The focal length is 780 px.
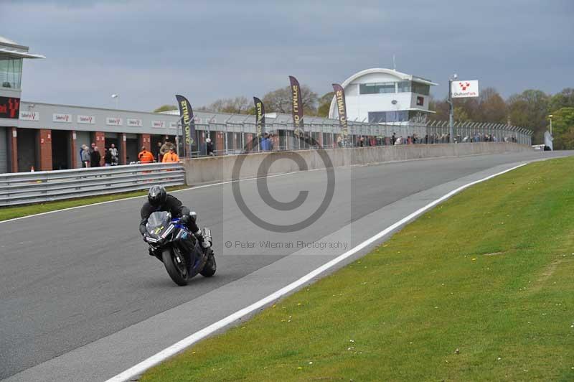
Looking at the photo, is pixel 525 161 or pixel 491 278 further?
pixel 525 161

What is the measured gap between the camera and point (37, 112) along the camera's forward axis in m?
47.4

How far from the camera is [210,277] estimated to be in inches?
460

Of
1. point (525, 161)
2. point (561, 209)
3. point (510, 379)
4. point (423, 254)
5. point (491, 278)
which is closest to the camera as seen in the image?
point (510, 379)

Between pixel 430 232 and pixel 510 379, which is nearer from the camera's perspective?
pixel 510 379

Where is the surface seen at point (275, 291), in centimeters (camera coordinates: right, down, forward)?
(-16, 132, 1026)

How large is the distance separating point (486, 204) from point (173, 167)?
1395 cm

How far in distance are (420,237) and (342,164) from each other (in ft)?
89.8

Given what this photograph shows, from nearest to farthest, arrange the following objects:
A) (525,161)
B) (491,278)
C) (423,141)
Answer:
1. (491,278)
2. (525,161)
3. (423,141)

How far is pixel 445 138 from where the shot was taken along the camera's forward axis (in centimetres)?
5722

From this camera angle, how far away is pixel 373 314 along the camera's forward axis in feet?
25.7

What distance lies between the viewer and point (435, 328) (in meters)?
6.73

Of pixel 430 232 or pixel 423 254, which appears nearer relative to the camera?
pixel 423 254

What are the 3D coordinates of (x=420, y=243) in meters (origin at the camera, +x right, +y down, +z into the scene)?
(2.31, 0.91, 13.43)

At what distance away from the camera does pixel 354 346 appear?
647cm

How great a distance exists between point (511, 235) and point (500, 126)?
5952 centimetres

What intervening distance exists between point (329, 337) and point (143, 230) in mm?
4471

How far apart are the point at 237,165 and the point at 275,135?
516 cm

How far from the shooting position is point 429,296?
27.5 ft

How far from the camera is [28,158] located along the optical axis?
48625 mm

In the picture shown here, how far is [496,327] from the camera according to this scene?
21.2 feet

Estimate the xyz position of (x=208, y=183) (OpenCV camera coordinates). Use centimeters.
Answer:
(-306, -29, 3017)

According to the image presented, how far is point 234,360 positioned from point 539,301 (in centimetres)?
294
